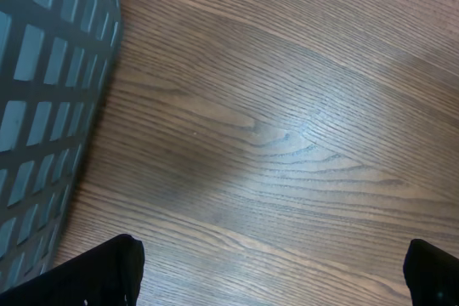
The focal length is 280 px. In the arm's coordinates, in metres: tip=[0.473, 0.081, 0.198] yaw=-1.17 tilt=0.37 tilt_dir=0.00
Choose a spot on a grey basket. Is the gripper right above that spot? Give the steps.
Grey basket: pixel (59, 34)
Spot straight below the gripper: (241, 163)
Gap right in the picture ≈ -0.103 m
Gap up in the picture ≈ 0.089 m
Picture right, in the arm's axes = (cos(yaw), sin(yaw)) = (cos(-1.17), sin(-1.17)) = (0.390, -0.921)
Picture up, in the arm's axes = (-sin(yaw), cos(yaw)) = (0.921, 0.390)
Move = gap right · picture right + gap up · picture up = -0.103 · (0.390, -0.921) + 0.089 · (0.921, 0.390) = (0.042, 0.130) m
Goal = tip + move = (0.473, 0.081) + (0.042, 0.130) = (0.515, 0.211) m
Distance to move = √(0.042² + 0.130²) = 0.137 m
Lined up (within 0.02 m)? 0.137 ≥ 0.02, so no
